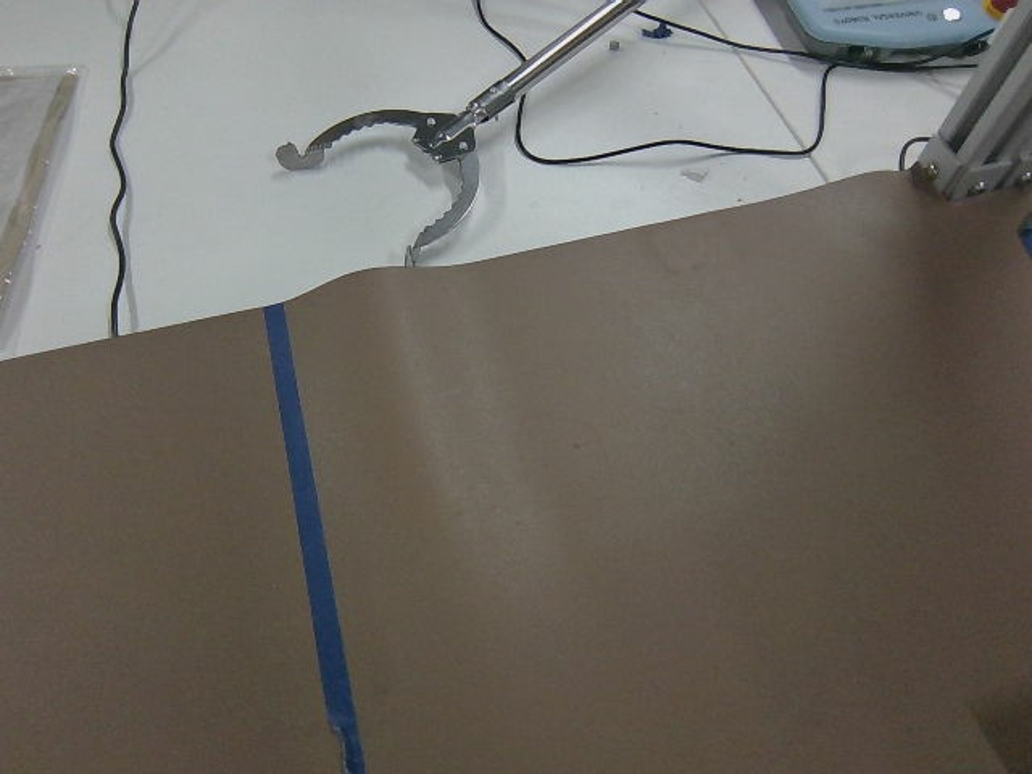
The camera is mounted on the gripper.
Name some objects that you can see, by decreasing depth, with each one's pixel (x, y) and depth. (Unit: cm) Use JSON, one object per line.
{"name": "clear plastic bag", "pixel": [34, 102], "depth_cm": 59.4}
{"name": "metal claw grabber tool", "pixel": [447, 137], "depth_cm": 55.6}
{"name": "brown paper sheet", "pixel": [747, 489], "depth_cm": 33.1}
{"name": "blue tape strip", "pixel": [339, 705], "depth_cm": 28.2}

